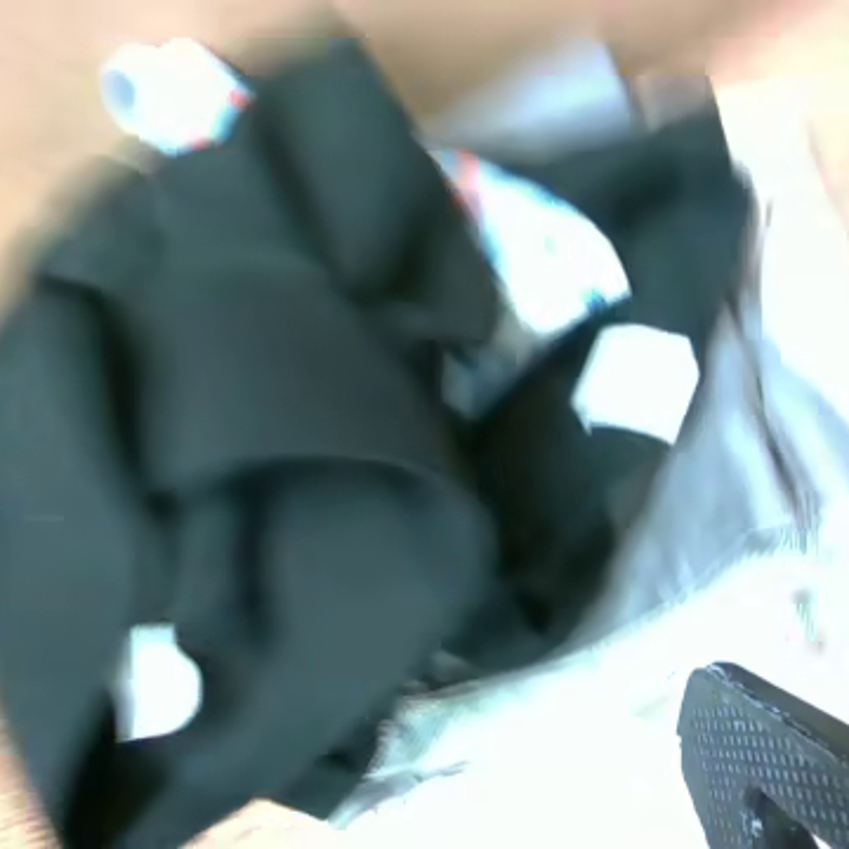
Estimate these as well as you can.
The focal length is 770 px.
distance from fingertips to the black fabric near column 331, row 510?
11.0 centimeters

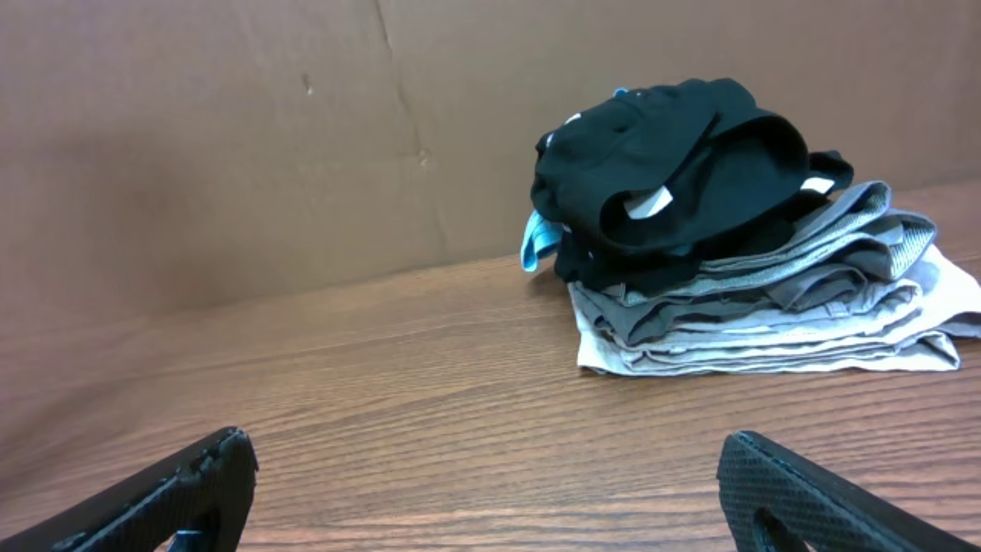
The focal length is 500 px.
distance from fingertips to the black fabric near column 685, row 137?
32.6 centimeters

